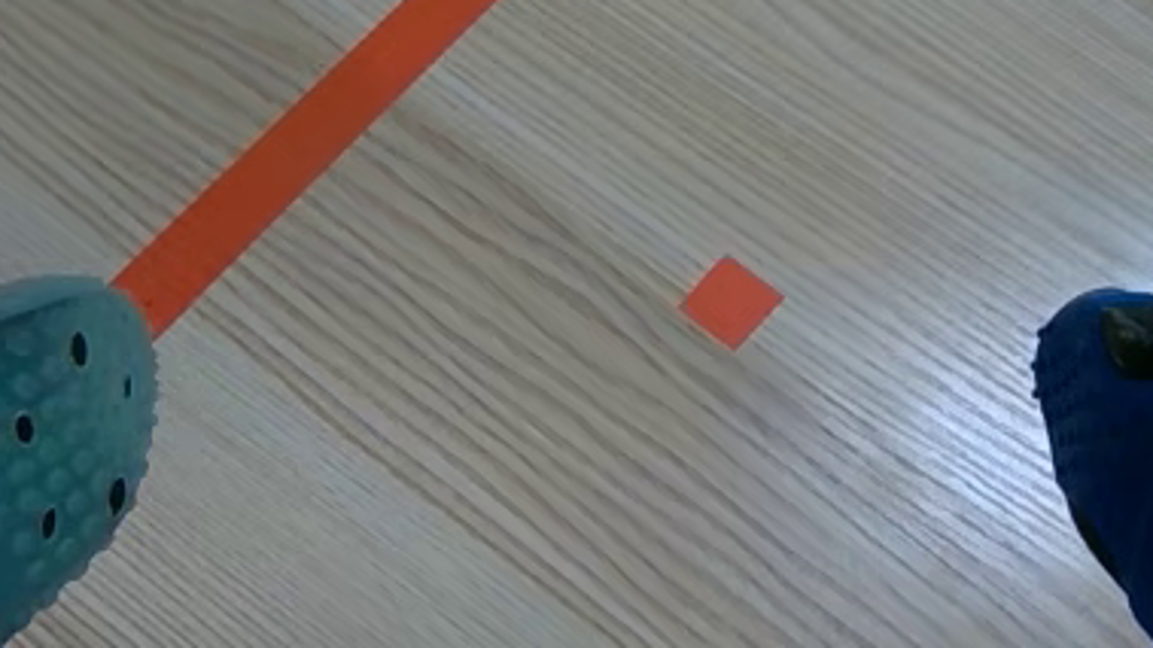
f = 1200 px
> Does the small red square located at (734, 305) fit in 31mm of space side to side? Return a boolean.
true
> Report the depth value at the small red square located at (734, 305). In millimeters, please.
I'd say 317mm.
